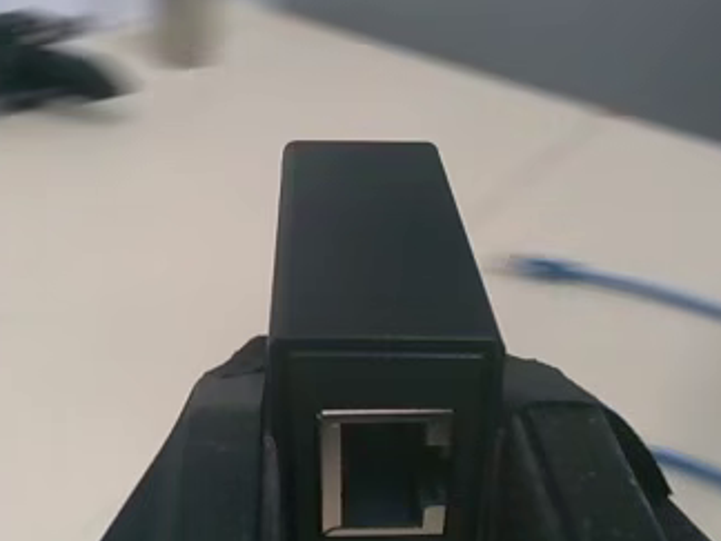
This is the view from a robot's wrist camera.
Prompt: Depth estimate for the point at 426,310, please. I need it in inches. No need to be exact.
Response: 3 inches

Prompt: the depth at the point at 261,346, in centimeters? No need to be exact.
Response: 9 centimeters

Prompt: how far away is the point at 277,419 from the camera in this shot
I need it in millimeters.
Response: 76 millimeters

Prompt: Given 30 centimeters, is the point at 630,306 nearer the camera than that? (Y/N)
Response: N

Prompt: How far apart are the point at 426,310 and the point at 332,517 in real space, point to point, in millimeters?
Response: 21 millimeters

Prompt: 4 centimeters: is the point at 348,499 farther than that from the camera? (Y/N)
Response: Y

